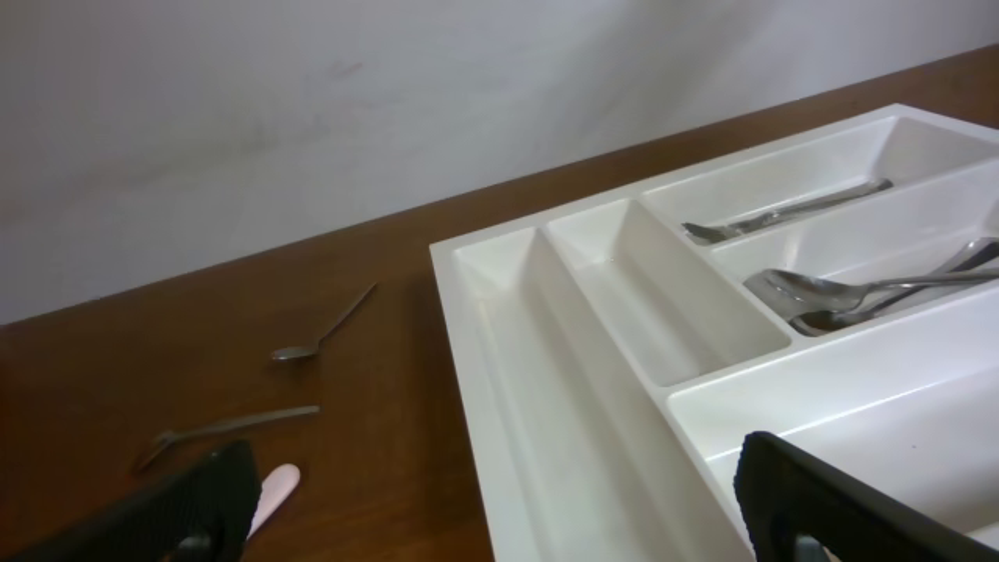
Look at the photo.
Which side edge, right or left, would the metal spoon near <965, 258> leave the frame through if it took the longest horizontal path out?
left
If a hook dragged the metal spoon near <965, 258> horizontally until it lined up with the picture's centre, would it move left or right?
left
